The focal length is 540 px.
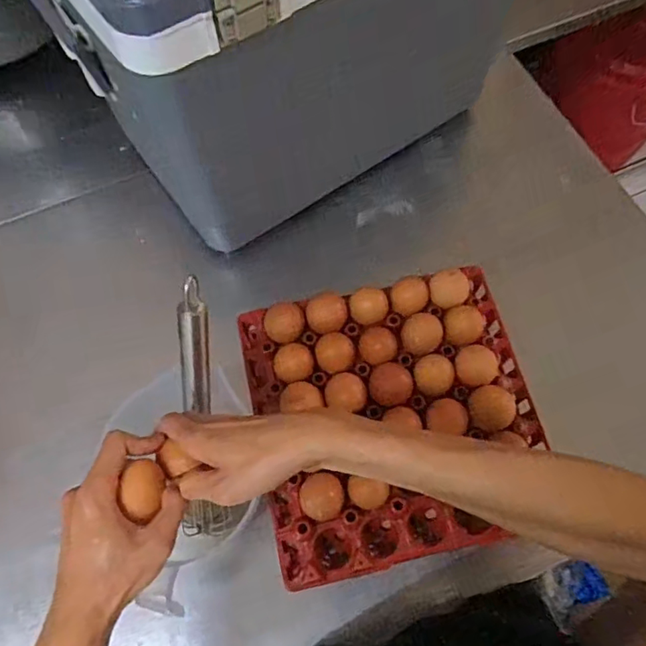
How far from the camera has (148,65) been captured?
17.31 inches

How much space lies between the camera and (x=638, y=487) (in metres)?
0.34

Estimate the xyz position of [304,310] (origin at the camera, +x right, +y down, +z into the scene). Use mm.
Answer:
(-20, -13, 580)

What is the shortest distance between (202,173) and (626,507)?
0.51 m

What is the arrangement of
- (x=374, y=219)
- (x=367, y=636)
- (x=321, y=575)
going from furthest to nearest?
(x=374, y=219) → (x=367, y=636) → (x=321, y=575)

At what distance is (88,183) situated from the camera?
0.93 m

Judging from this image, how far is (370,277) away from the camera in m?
0.78

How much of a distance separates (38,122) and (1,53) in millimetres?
114

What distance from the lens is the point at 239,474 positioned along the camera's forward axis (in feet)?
1.26

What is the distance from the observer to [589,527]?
334 millimetres

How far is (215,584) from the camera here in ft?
1.93

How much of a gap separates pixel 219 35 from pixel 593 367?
523mm

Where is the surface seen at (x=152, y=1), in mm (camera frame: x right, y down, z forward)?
(-127, -240, 397)

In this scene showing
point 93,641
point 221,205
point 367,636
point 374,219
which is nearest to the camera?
point 93,641

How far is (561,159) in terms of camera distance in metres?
0.79

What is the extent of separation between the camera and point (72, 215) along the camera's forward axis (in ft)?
2.82

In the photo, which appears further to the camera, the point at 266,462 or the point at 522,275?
the point at 522,275

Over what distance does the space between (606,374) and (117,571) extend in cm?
53.4

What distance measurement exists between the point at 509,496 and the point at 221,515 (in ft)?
1.05

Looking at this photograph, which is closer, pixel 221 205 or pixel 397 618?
pixel 397 618

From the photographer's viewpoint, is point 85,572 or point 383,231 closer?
point 85,572

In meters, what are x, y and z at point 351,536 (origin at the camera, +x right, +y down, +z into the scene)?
(0.027, 0.204, 0.511)

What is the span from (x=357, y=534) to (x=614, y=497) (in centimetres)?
24.9
